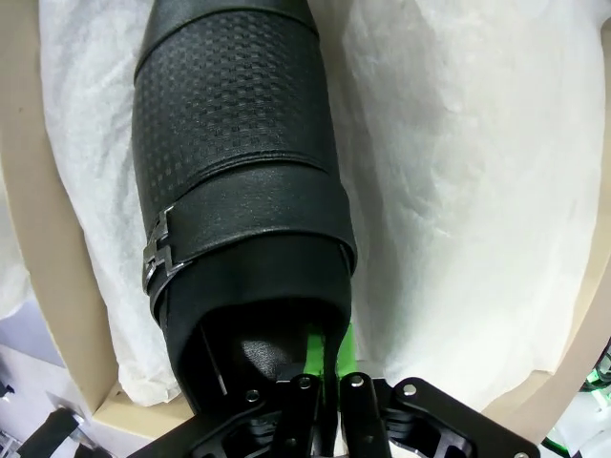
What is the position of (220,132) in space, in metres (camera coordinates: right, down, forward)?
(-0.027, -0.033, 0.103)

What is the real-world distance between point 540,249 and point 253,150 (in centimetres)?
21.7

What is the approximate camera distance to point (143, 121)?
110mm

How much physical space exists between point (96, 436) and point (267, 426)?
3.117m

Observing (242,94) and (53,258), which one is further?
(53,258)

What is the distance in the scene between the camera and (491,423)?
0.076m

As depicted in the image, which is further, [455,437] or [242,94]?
[242,94]

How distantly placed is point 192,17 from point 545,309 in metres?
0.331

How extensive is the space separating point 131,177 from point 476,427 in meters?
0.178

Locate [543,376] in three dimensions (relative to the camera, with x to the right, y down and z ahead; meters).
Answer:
(0.240, 0.140, 0.267)

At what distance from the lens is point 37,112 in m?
0.146

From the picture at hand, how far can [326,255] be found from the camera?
0.349 feet

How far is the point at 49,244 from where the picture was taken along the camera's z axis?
0.569 feet

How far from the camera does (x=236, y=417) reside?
0.088 meters

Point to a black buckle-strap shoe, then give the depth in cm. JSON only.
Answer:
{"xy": [239, 191], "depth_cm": 10.0}

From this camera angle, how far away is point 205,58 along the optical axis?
0.104 m

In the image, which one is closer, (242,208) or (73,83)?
(242,208)

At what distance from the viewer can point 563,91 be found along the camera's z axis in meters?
0.158
